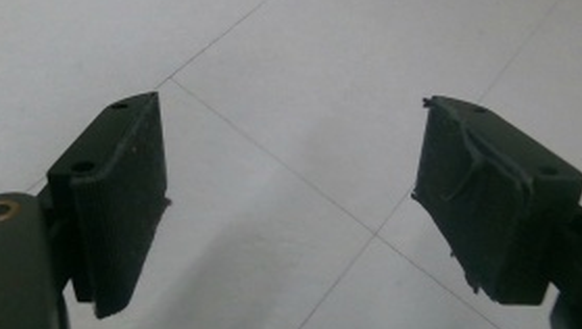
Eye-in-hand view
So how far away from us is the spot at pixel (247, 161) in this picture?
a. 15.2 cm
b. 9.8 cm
a.
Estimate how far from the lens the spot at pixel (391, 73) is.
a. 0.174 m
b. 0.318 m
a.
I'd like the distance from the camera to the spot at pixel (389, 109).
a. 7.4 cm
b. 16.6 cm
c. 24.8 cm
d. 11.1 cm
b.
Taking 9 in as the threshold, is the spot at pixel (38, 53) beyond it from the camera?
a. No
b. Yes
a.
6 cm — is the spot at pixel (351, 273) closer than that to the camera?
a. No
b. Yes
a.
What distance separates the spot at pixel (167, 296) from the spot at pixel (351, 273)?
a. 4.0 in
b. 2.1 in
b.
